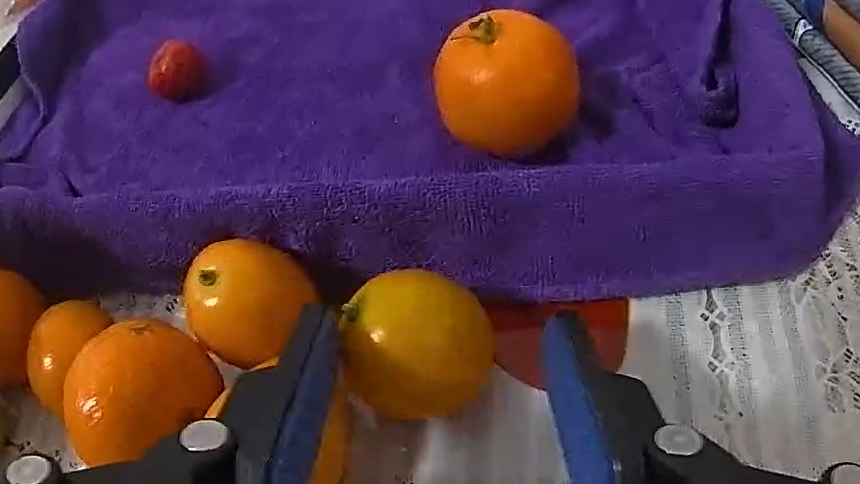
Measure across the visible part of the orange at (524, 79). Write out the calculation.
True size ~ 4.0 cm
Edges: (436, 97), (576, 69)
Size in pixels = sqrt((576 - 436)**2 + (97 - 69)**2) = 143 px
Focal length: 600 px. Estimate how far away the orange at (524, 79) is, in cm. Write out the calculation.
Distance = focal length * true size / size in pixels = 600 * 4.0 / 143 = 16.8 cm
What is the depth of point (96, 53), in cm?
27.9
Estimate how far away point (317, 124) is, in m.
0.205
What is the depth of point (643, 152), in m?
0.169
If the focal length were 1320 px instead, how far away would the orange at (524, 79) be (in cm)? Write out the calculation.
Distance = focal length * true size / size in pixels = 1320 * 4.0 / 143 = 36.9 cm
